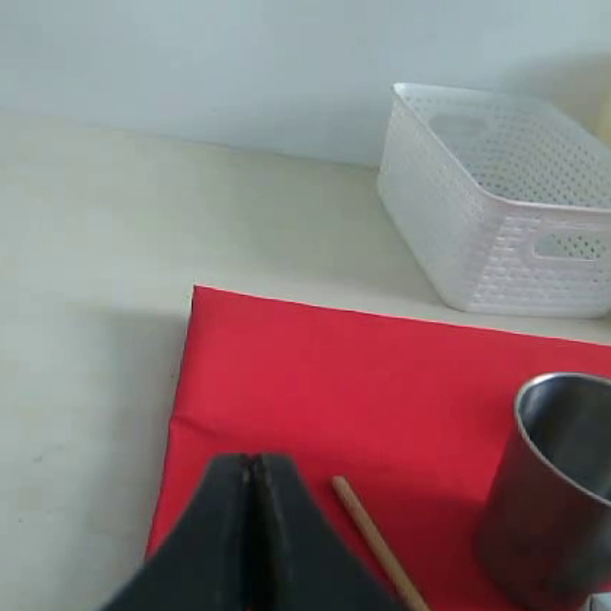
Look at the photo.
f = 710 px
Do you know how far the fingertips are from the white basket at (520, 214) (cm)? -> The fingertips are 37.1 centimetres from the white basket at (520, 214).
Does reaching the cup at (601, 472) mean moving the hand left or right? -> It's right for the cup at (601, 472).
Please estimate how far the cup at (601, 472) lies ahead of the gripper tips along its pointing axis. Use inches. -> Around 6.9 inches forward.
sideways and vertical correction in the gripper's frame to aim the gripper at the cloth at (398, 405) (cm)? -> Aligning the claw with the cloth at (398, 405) in the tool frame takes 8.0 centimetres to the right and 11.0 centimetres down.
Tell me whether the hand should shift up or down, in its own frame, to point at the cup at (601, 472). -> In the gripper frame, pointing straight at the cup at (601, 472) requires the gripper to move down.
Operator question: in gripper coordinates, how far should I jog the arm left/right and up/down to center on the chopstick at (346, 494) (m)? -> In the gripper frame, pointing the fingers straight at the chopstick at (346, 494) calls for a shift of 0.044 metres to the right and 0.124 metres down.
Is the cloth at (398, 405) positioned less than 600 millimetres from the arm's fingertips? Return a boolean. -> True
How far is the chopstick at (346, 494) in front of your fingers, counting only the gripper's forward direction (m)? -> I'd say 0.184 metres.
